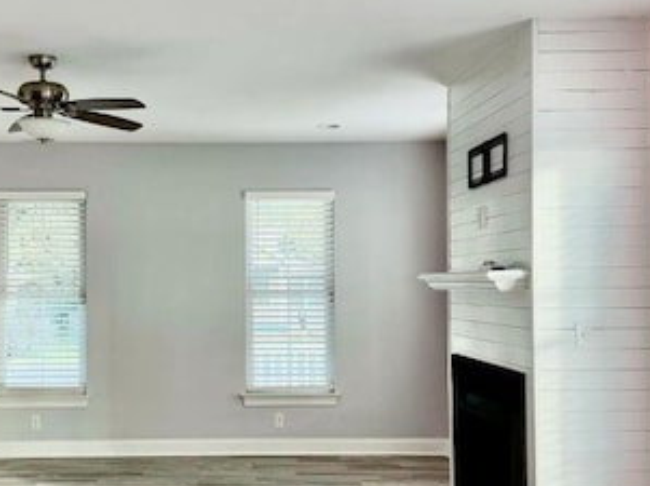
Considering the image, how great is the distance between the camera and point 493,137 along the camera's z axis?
4.38m

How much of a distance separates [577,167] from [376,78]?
1443 millimetres

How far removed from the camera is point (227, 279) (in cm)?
684

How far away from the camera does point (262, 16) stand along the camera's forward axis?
369 cm

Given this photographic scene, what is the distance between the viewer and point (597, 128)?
3.96 m

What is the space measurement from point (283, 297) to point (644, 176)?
3530 millimetres

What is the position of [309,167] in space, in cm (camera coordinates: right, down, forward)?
(-15, -64, 697)

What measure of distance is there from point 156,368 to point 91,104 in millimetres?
3242

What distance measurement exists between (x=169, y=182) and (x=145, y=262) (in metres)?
0.71

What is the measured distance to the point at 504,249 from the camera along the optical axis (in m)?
4.24

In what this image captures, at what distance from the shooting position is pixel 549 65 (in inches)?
155

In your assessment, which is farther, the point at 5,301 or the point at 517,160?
the point at 5,301

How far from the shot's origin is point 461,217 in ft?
16.1

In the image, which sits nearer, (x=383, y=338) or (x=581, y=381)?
(x=581, y=381)

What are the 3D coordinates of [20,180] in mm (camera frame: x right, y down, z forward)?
(-2557, -530, 6561)

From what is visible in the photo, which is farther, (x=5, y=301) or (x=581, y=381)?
(x=5, y=301)

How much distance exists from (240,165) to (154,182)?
2.45 feet

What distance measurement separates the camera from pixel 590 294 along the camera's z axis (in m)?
3.92

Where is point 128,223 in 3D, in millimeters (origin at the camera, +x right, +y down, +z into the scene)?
(-1664, -165, 6708)

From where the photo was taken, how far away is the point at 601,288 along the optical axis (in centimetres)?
393

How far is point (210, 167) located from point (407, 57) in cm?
278
